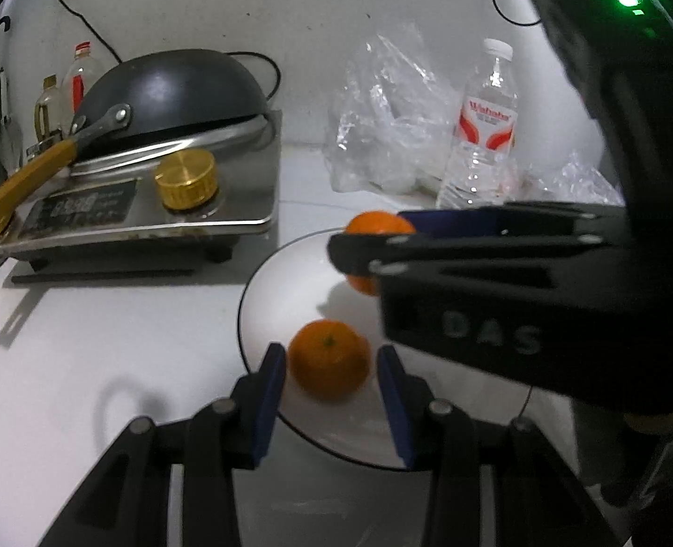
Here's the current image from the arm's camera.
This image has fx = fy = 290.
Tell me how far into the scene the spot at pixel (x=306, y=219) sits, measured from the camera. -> 0.295m
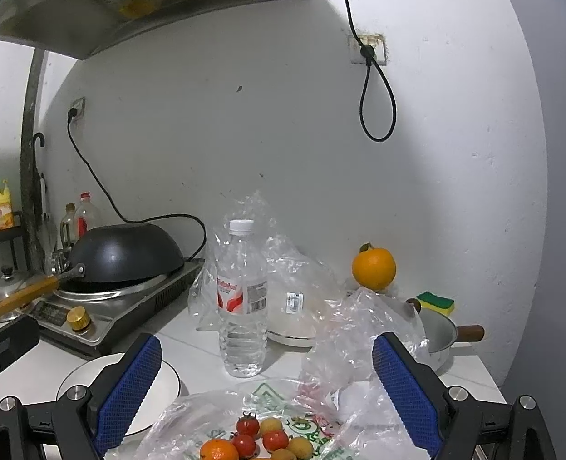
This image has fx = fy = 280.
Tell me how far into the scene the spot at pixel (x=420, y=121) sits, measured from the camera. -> 0.587m
